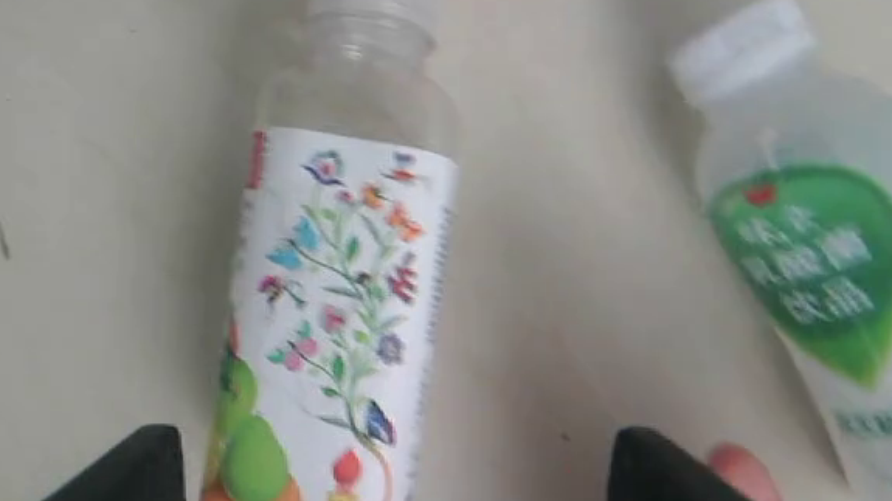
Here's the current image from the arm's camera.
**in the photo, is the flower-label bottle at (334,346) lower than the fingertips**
no

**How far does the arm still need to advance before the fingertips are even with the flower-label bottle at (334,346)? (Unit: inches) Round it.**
3in

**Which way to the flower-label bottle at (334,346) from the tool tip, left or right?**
left

